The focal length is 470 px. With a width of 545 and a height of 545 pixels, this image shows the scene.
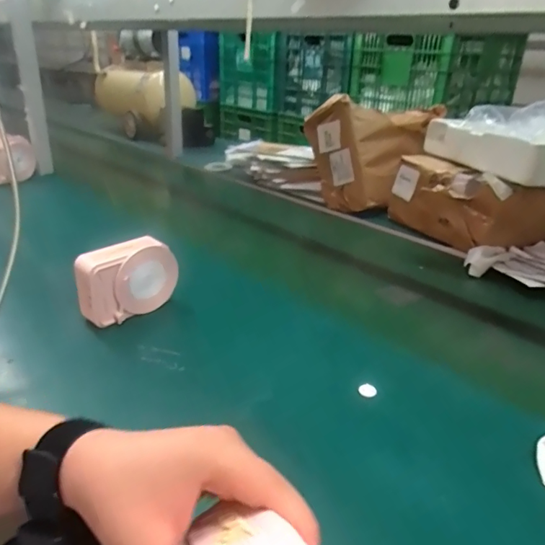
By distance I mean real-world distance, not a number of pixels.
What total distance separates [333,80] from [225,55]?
1.916ft

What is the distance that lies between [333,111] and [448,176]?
0.332 metres

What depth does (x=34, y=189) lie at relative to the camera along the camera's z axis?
1.311 metres

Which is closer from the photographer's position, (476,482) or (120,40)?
(476,482)

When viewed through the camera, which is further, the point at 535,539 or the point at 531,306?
the point at 531,306

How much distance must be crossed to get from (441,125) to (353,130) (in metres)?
0.191

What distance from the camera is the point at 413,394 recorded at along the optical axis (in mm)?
553

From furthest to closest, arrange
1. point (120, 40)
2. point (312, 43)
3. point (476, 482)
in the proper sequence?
point (312, 43)
point (120, 40)
point (476, 482)

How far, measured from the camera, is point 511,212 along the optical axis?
901 mm

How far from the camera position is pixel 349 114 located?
1098mm

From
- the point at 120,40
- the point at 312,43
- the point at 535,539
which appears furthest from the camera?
the point at 312,43

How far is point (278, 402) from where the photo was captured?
543 mm

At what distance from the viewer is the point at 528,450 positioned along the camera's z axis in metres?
0.473

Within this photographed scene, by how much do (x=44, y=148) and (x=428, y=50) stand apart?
133.6 centimetres

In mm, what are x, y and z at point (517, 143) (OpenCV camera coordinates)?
(439, -231, 850)

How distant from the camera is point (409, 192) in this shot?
1.049 meters

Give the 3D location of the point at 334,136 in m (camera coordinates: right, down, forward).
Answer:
(0.150, -0.330, 1.151)

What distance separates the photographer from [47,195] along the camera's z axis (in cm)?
133.5

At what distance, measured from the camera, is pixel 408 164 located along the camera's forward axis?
3.419ft

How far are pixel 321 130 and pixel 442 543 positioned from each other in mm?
956

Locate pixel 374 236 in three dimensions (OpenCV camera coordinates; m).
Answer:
(0.264, -0.092, 1.225)

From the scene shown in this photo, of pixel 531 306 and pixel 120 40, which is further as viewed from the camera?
pixel 120 40

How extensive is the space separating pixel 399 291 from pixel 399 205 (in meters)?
0.336
